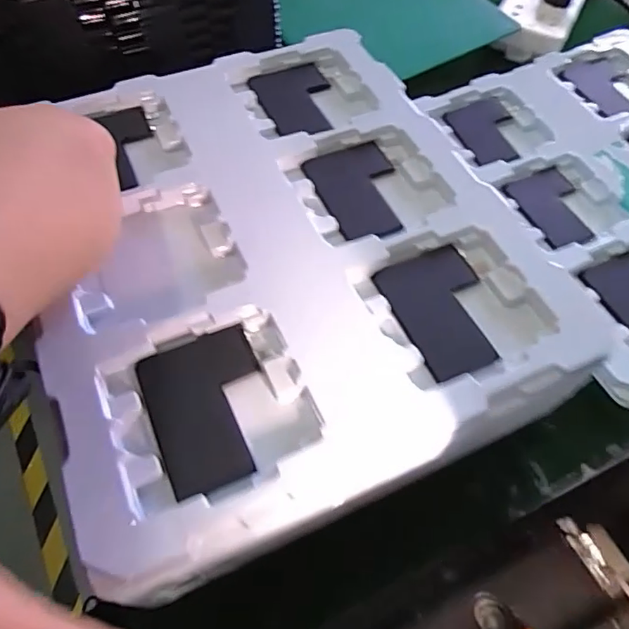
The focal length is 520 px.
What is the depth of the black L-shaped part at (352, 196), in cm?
33.4
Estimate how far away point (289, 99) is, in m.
0.368
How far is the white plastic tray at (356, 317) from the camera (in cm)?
31.3
